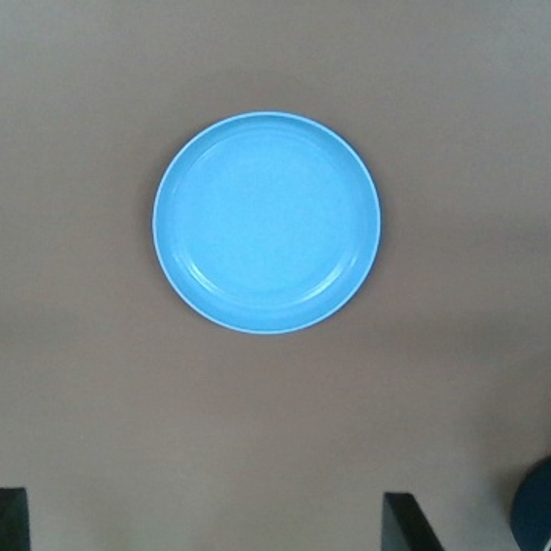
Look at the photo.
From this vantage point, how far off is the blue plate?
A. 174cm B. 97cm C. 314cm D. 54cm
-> D
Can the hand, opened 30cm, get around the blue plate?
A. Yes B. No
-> A
